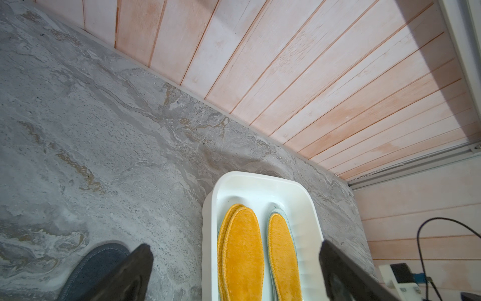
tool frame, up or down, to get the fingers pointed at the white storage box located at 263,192 down
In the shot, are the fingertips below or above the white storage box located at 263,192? below
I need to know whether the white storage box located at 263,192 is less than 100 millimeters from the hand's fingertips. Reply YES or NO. NO
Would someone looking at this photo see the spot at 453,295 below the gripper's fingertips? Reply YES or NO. YES
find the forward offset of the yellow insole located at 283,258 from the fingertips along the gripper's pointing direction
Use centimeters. 13.8 centimeters
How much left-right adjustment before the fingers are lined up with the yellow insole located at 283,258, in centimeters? 8.9 centimeters right
